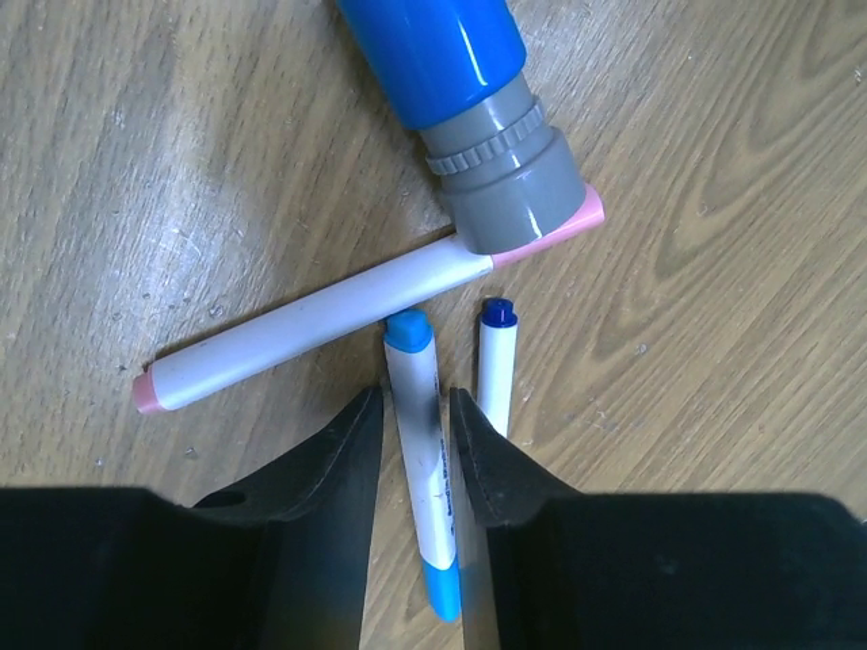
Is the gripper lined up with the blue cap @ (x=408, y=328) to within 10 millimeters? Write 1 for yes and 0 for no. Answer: 0
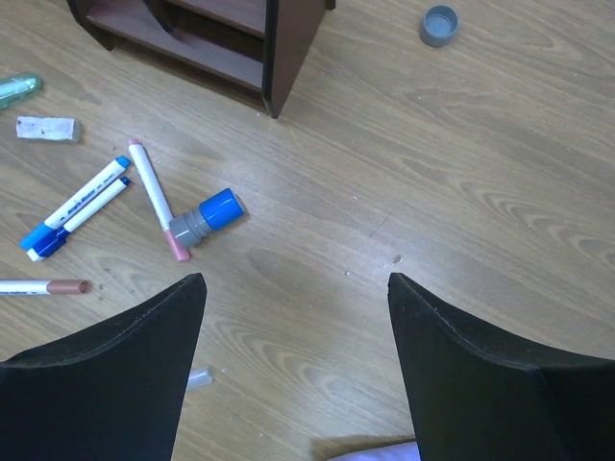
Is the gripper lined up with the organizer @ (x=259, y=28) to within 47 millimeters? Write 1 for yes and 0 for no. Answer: 1
